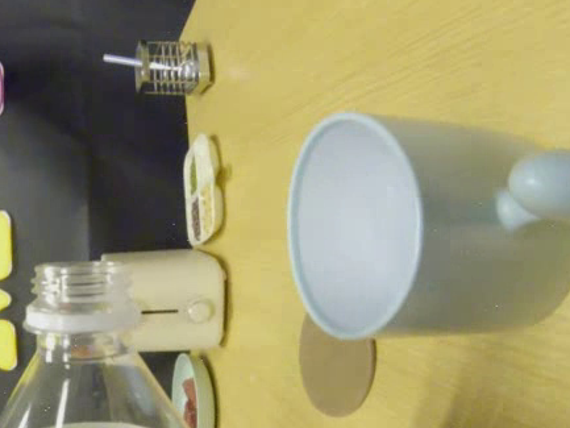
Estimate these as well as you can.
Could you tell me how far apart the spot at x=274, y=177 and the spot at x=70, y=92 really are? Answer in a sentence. A straight line from the spot at x=274, y=177 to the spot at x=70, y=92 would be 56.3 cm long.
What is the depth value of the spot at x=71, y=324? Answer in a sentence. Looking through the camera, the spot at x=71, y=324 is about 8.7 cm away.
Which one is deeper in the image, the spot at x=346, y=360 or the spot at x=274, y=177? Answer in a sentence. Of the spot at x=274, y=177 and the spot at x=346, y=360, the one sitting further away is the spot at x=274, y=177.
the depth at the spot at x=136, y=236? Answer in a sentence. From the viewpoint of this photo, the spot at x=136, y=236 is 75.1 cm away.
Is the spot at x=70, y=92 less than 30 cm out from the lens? No
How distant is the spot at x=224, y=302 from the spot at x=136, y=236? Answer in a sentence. The Euclidean distance from the spot at x=136, y=236 to the spot at x=224, y=302 measures 33.9 cm.
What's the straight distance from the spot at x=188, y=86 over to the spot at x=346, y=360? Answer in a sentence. As the crow flies, the spot at x=188, y=86 to the spot at x=346, y=360 is 44.6 cm.
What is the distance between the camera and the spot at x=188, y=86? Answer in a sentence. The distance from the camera to the spot at x=188, y=86 is 55.0 cm.
